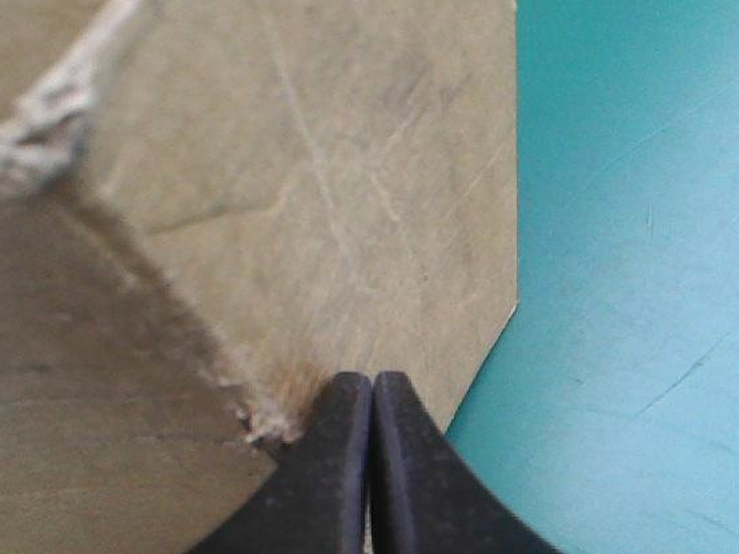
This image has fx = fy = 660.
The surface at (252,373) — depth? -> 96 mm
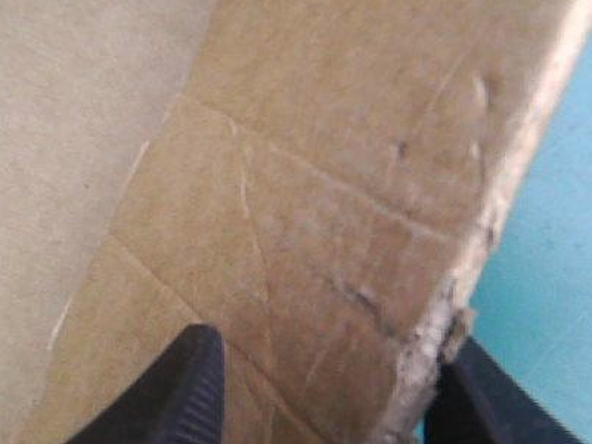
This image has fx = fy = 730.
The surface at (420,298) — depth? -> 105 mm
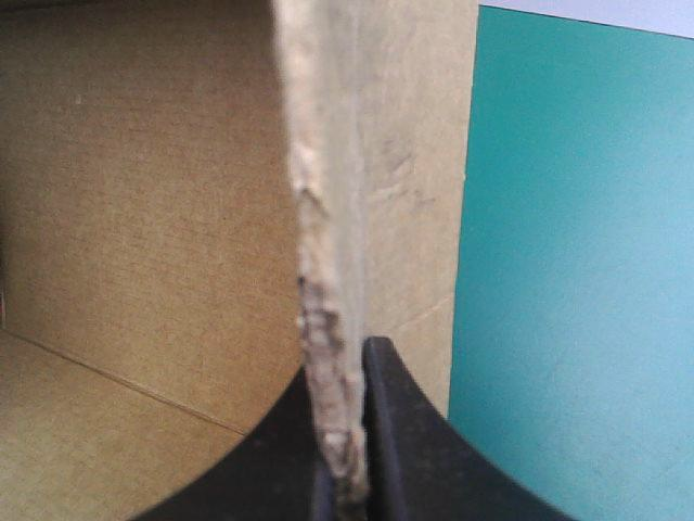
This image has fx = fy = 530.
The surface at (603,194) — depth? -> 420 mm
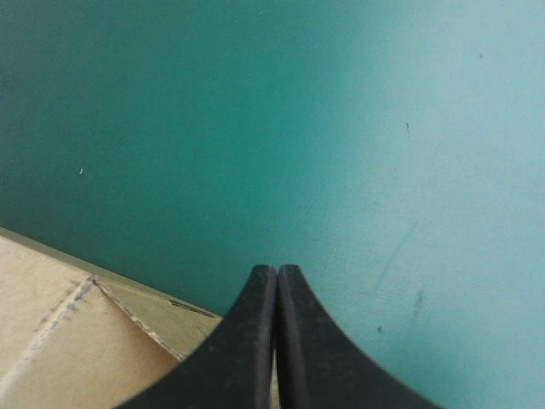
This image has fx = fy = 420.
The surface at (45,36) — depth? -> 549 mm
